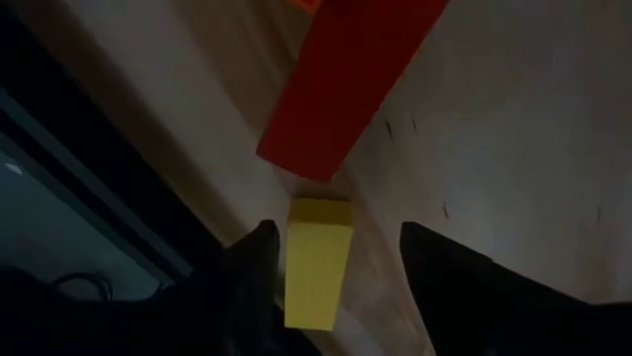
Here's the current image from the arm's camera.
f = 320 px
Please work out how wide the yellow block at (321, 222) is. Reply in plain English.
Looks like 2.3 centimeters.
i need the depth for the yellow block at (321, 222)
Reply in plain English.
I'd estimate 11.2 centimeters.
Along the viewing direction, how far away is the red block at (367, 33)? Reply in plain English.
Looks like 7.2 centimeters.
